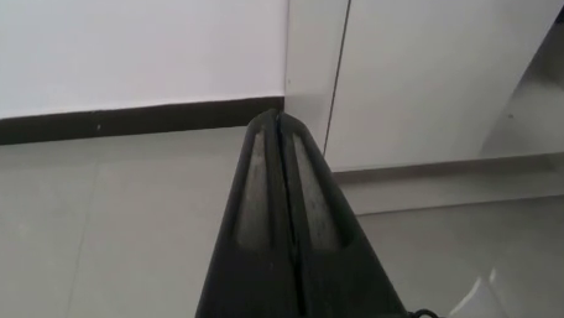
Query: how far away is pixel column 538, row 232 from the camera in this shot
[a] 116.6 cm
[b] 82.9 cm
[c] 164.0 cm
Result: b
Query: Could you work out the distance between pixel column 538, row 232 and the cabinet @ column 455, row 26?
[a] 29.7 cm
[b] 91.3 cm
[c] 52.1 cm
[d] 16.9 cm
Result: c
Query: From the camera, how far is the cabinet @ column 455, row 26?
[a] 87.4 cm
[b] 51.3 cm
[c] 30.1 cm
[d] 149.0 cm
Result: b
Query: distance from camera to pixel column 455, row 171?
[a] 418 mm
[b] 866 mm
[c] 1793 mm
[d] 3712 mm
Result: b
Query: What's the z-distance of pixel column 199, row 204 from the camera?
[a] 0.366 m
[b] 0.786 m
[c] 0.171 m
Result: b
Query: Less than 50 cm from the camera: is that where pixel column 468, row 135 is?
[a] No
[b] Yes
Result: a
